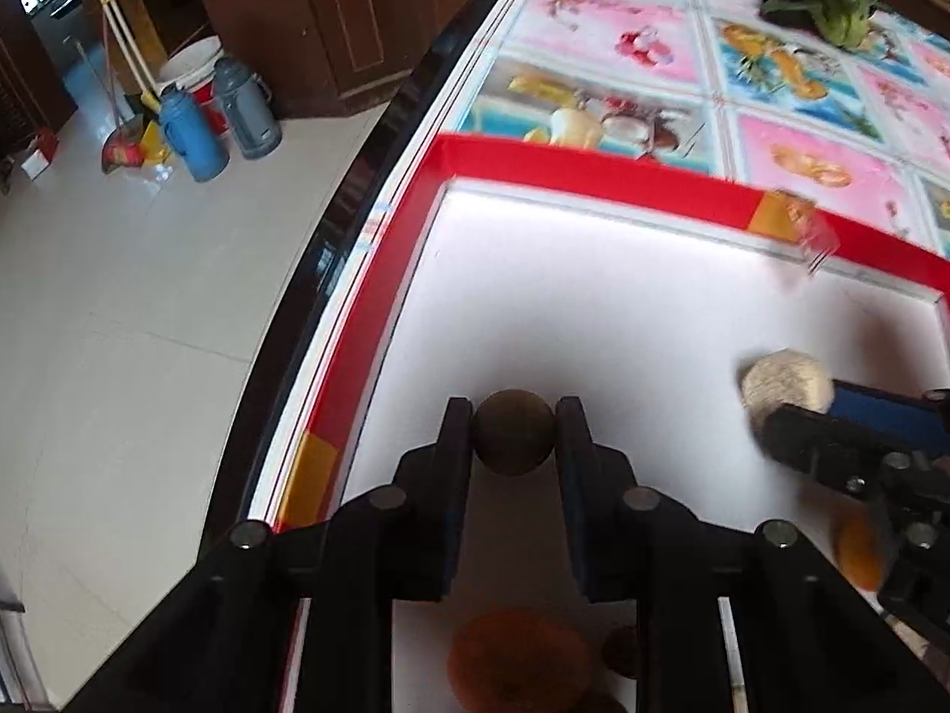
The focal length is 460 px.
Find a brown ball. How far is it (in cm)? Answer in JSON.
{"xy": [514, 431], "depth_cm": 11.3}
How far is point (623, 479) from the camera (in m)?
0.09
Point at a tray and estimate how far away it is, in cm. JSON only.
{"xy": [590, 172], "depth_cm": 16.1}
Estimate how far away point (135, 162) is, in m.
1.36
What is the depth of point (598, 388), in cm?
13.9
